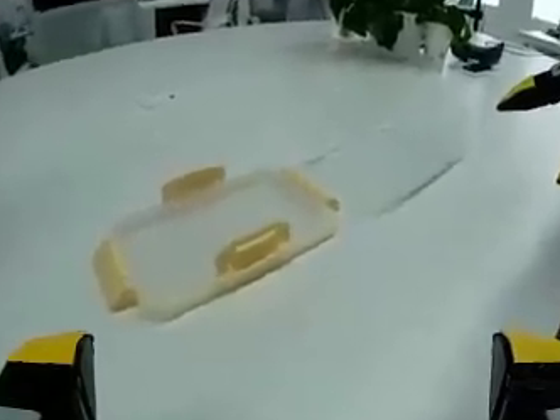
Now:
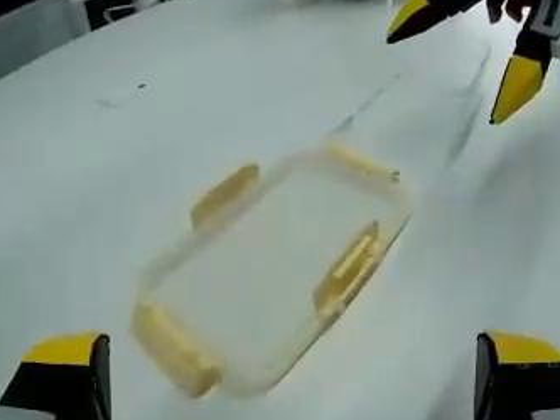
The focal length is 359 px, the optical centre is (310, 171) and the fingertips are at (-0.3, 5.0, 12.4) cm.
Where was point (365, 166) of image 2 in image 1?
[310, 190]
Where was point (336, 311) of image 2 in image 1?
[238, 282]
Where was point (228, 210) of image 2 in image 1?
[195, 197]
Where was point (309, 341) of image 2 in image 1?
[209, 297]
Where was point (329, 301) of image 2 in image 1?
[230, 270]
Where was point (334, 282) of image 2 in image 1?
[236, 255]
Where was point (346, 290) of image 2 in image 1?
[249, 268]
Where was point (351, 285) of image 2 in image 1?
[255, 266]
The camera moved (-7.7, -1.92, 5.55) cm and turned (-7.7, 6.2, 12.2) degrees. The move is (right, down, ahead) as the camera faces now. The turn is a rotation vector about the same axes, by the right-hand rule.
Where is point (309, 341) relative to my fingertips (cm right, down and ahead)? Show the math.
In image 1: (209, 297)
Lens distortion: large, but it mostly cancels out here
With the camera's turn undone = (209, 297) rotated by (7.7, -6.2, -12.2) degrees = (195, 270)
Shift in x = 195 - 309 = -114 px
Pixels from centre = 195 - 310 = -115 px
Depth = (focal length × move right - pixels from centre × move ahead) / shift = (359 × (-7.7) - (-115) × 5.55) / (-114) = (-2764.3 - (-638.25)) / (-114) = -2126.05 / (-114) = 18.6 cm
Right of the camera ≈ -0.1 cm
Down from the camera ≈ 9.6 cm
From the fingertips = (right, down, depth) - fingertips = (-0.1, 9.6, 18.6) - (-0.3, 5.0, 12.4) = (0.2, 4.6, 6.2) cm
Would closing now pinch that exact spot? no
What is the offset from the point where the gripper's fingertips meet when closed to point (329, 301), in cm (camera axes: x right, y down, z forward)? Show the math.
In image 1: (230, 270)
Lens distortion: small
With the camera's turn undone = (230, 270) rotated by (7.7, -6.2, -12.2) degrees = (209, 240)
Shift in x = 209 - 329 = -120 px
Pixels from centre = 209 - 310 = -101 px
Depth = (focal length × move right - pixels from centre × move ahead) / shift = (359 × (-7.7) - (-101) × 5.55) / (-120) = (-2764.3 - (-560.55)) / (-120) = -2203.75 / (-120) = 18.4 cm
Right of the camera ≈ 1.0 cm
Down from the camera ≈ 6.9 cm
From the fingertips = (right, down, depth) - fingertips = (1.0, 6.9, 18.4) - (-0.3, 5.0, 12.4) = (1.3, 1.9, 6.0) cm
Would closing now pinch that exact spot? no
